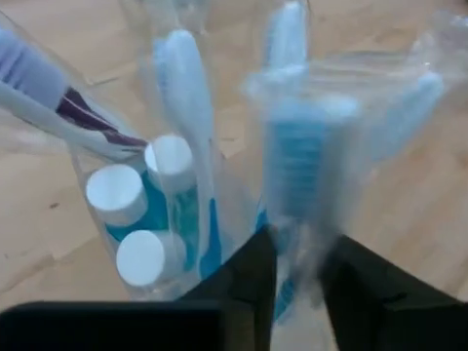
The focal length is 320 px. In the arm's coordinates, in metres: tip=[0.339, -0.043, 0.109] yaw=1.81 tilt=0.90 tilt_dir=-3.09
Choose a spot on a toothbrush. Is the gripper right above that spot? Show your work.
Toothbrush: at (1, 69)
Going straight down, the gripper lands at: (239, 296)
Gap right in the picture: about -0.080 m
Gap up in the picture: about 0.017 m
Picture right, in the arm's axes = (cos(yaw), sin(yaw)) = (cos(1.81), sin(1.81)) = (-0.237, 0.972)
Picture up, in the arm's axes = (-sin(yaw), cos(yaw)) = (-0.972, -0.237)
Move = gap right * picture right + gap up * picture up = -0.080 * (-0.237, 0.972) + 0.017 * (-0.972, -0.237) = (0.002, -0.082) m
Goal = tip + move = (0.339, -0.043) + (0.002, -0.082) = (0.341, -0.125) m
Distance to move = sqrt(0.002^2 + (-0.082)^2) = 0.082 m
Lined up (within 0.02 m)? 0.082 >= 0.02, so no
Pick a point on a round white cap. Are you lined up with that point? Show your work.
Round white cap: at (113, 189)
Going straight down, the gripper lands at: (239, 296)
Gap right in the picture: about -0.069 m
Gap up in the picture: about 0.024 m
Picture right, in the arm's axes = (cos(yaw), sin(yaw)) = (cos(1.81), sin(1.81)) = (-0.237, 0.972)
Picture up, in the arm's axes = (-sin(yaw), cos(yaw)) = (-0.972, -0.237)
Move = gap right * picture right + gap up * picture up = -0.069 * (-0.237, 0.972) + 0.024 * (-0.972, -0.237) = (-0.007, -0.073) m
Goal = tip + move = (0.339, -0.043) + (-0.007, -0.073) = (0.332, -0.116) m
Distance to move = sqrt((-0.007)^2 + (-0.073)^2) = 0.073 m
Lined up (within 0.02 m)? 0.073 >= 0.02, so no
